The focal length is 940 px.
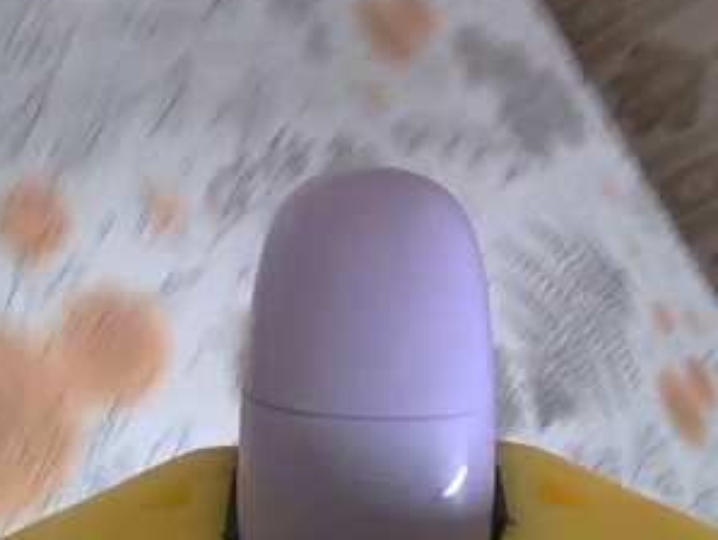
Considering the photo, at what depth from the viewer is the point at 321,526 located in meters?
0.07

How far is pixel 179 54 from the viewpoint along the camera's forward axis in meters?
0.32

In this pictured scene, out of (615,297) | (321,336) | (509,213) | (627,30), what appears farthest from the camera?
(627,30)

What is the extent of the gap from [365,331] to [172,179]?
22.5 cm

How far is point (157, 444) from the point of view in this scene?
9.51 inches

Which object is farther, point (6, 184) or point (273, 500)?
point (6, 184)

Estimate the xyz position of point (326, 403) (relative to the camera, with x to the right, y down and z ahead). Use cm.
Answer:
(-0.2, 1.0, 7.0)

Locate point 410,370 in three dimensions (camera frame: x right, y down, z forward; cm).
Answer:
(0.4, 0.7, 7.1)

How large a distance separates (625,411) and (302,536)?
1.269 feet

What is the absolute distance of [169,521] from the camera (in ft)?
0.26

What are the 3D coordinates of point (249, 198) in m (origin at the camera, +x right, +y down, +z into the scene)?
(-0.036, -0.024, 0.309)

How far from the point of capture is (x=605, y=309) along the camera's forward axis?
471mm

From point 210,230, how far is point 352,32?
15.9cm

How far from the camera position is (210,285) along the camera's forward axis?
0.915ft

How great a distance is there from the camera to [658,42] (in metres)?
0.64

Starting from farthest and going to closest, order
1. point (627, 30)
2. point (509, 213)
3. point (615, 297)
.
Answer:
point (627, 30) → point (615, 297) → point (509, 213)

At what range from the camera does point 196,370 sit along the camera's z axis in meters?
0.26

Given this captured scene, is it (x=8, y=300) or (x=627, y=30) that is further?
(x=627, y=30)

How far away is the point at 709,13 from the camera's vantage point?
619 millimetres

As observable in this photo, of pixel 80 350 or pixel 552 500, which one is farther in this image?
pixel 80 350

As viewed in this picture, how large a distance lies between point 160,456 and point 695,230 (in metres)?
0.51

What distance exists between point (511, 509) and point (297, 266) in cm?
2.8
